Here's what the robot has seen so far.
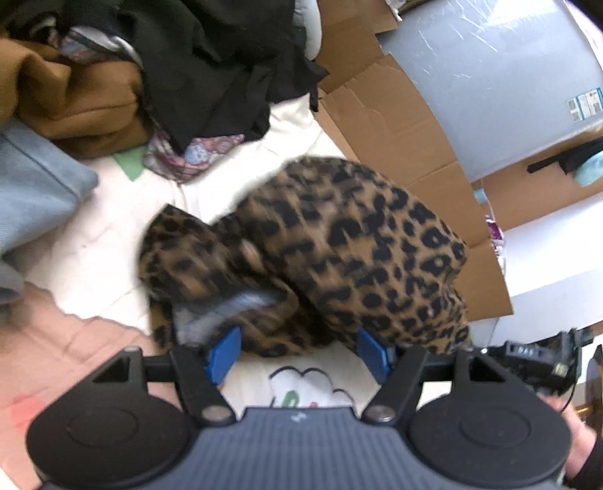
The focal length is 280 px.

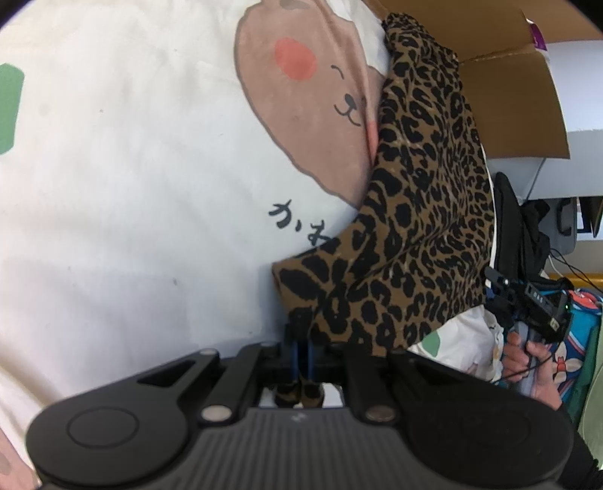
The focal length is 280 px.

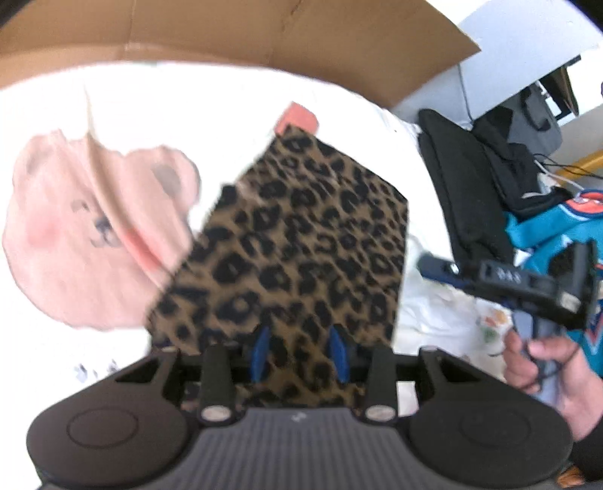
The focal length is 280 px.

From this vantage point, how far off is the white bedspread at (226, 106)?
26.0 cm
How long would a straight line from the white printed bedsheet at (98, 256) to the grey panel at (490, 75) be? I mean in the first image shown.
77.8 cm
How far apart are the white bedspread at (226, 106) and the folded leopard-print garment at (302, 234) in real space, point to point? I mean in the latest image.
17.3 cm
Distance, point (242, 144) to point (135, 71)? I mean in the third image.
17.0 cm
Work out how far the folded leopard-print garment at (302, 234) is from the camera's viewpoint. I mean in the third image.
22.3 cm
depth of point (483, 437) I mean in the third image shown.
4.3 cm
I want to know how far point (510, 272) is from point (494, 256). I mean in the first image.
21.2 cm
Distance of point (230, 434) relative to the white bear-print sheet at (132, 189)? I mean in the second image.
10.8 cm
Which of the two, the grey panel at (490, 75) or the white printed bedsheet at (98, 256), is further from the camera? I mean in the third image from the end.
the grey panel
